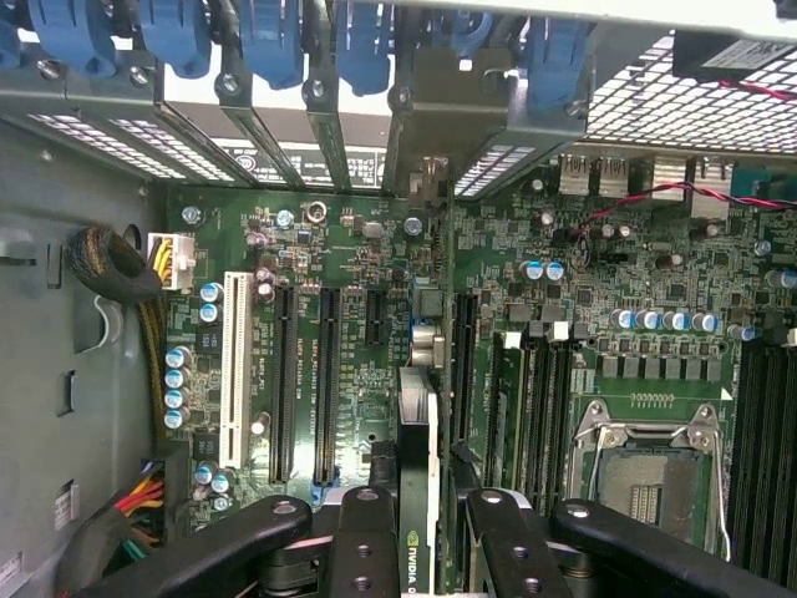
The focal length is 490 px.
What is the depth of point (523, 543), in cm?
8.5
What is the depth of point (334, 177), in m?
0.194
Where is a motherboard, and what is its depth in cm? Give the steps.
Pixel: (585, 360)
Edges: (169, 334), (741, 364)
Apparent span = √((741 - 169)² + (364 - 334)²) = 573 px
True span ≈ 27.3 cm
Distance from the camera = focal length · true span / apparent span = 490 · 27.3 / 573 = 23.3 cm
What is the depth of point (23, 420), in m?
0.144
